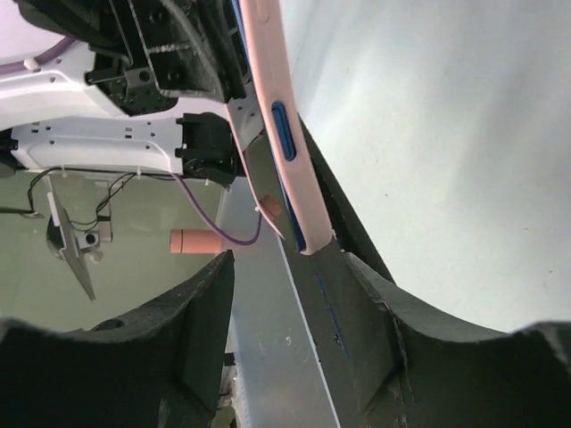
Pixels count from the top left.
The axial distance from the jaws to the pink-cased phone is 2.6 centimeters.
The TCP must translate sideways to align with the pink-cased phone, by 0.7 centimeters left.
